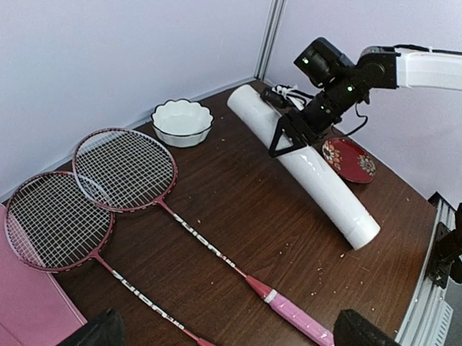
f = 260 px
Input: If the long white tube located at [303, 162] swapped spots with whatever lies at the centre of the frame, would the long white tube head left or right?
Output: Left.
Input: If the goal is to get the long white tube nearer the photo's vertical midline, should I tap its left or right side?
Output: Right.
